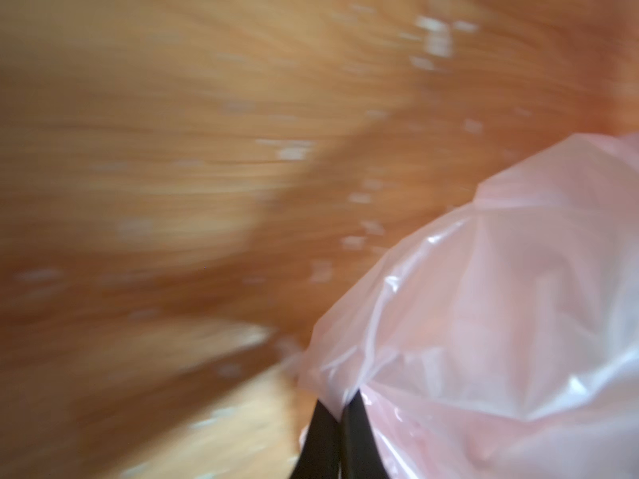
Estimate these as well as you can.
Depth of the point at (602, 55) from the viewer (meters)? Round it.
It's 0.19 meters away.

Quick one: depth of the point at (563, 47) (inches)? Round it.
Close to 6 inches.

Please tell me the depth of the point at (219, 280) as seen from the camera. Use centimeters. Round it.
Somewhere near 9 centimeters.

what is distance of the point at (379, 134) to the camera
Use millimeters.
That's 108 millimeters.

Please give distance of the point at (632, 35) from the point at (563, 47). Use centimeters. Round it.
Roughly 14 centimeters in a straight line.

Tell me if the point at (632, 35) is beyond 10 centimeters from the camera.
Yep

